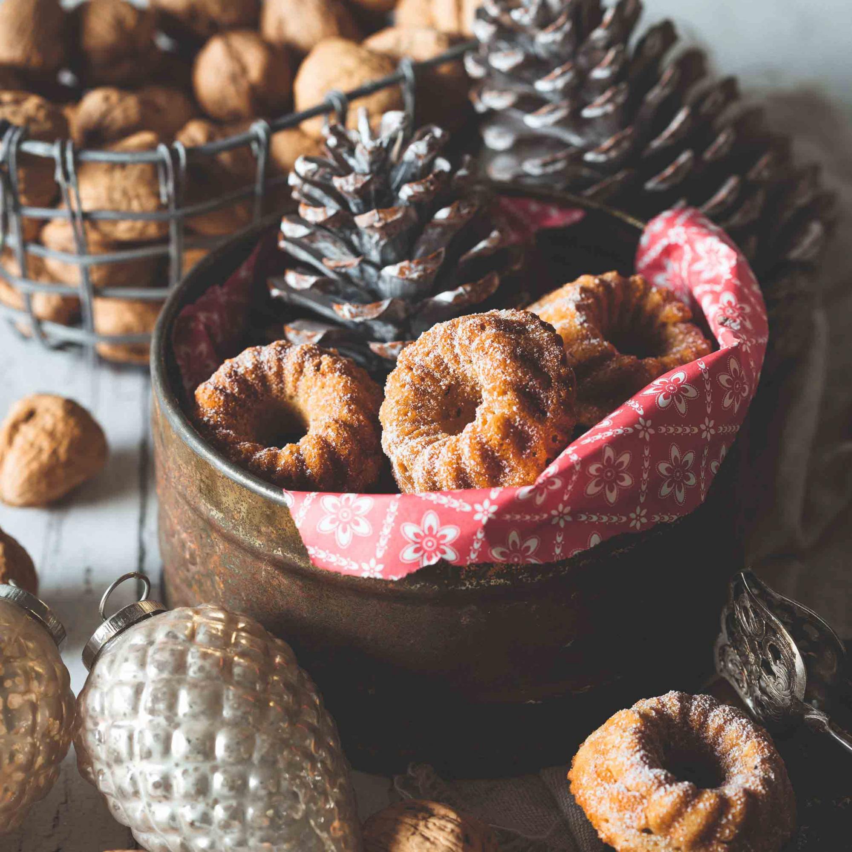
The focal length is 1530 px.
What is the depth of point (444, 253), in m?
0.510
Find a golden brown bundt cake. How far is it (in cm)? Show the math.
Location: (478, 404)
Endpoints: (391, 460), (563, 349)
Size in pixels = sqrt((563 - 391)^2 + (460 - 349)^2) = 205 px
Physical size ≈ 5.9 cm
Depth = focal length * physical size / size in pixels = 1530 * 5.9 / 205 = 44.0 cm
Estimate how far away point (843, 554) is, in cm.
57.9
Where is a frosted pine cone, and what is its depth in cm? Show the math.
Location: (388, 242)
Endpoints: (327, 344), (447, 134)
Size in pixels = sqrt((447 - 327)^2 + (344 - 134)^2) = 242 px
Physical size ≈ 8.1 cm
Depth = focal length * physical size / size in pixels = 1530 * 8.1 / 242 = 51.2 cm
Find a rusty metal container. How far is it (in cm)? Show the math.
Location: (441, 616)
Endpoints: (160, 509), (705, 671)
Size in pixels = sqrt((705 - 160)^2 + (671 - 509)^2) = 569 px
Physical size ≈ 17.1 cm
Depth = focal length * physical size / size in pixels = 1530 * 17.1 / 569 = 46.0 cm
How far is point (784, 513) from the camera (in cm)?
57.4
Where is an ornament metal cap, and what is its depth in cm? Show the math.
Location: (120, 617)
Endpoints: (82, 663), (150, 580)
Size in pixels = sqrt((150 - 82)^2 + (663 - 580)^2) = 107 px
Physical size ≈ 3.2 cm
Depth = focal length * physical size / size in pixels = 1530 * 3.2 / 107 = 45.8 cm
